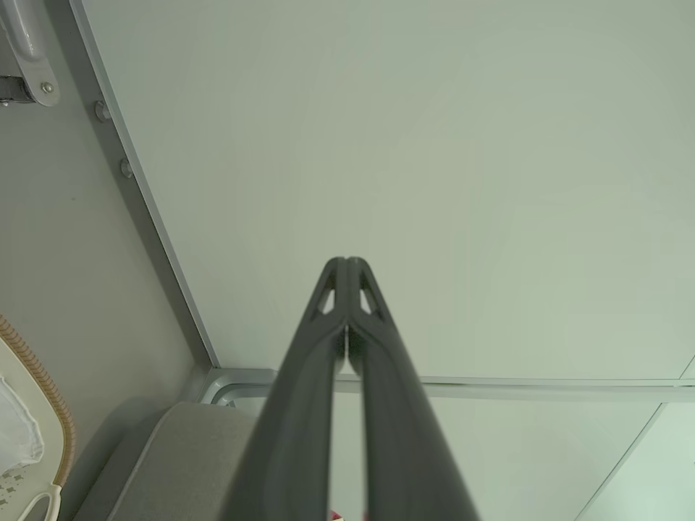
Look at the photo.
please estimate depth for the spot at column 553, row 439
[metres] 0.942 metres from the camera.
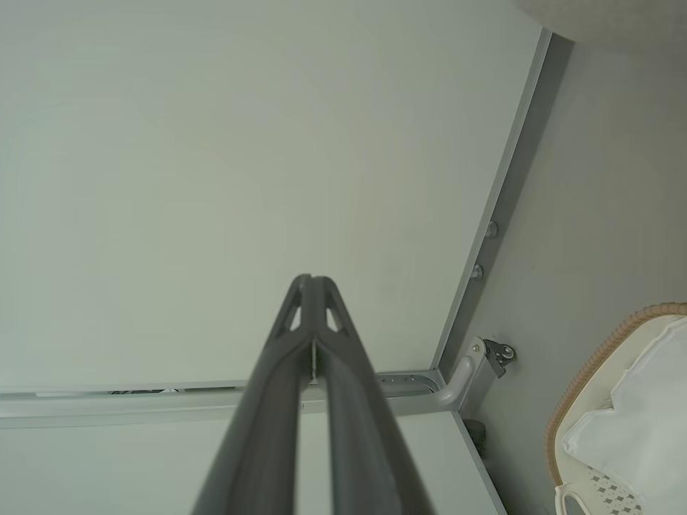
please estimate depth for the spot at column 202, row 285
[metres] 0.687 metres from the camera.
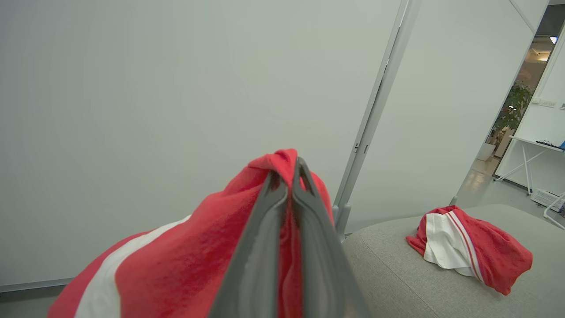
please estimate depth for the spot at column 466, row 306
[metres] 0.369 metres from the camera.
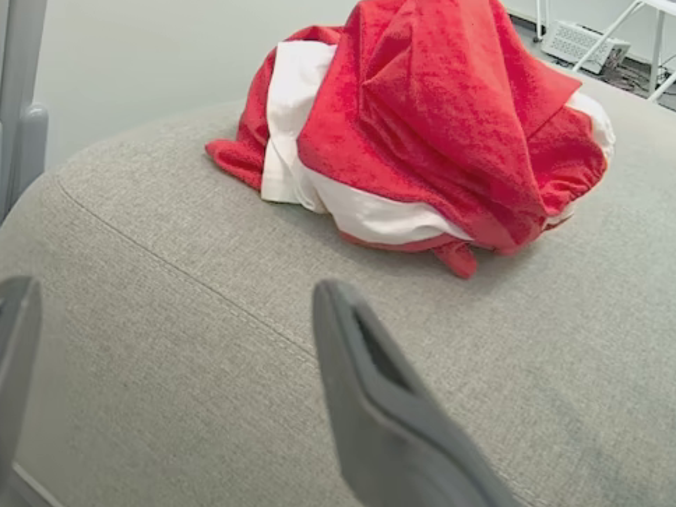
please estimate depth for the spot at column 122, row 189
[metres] 0.429 metres from the camera.
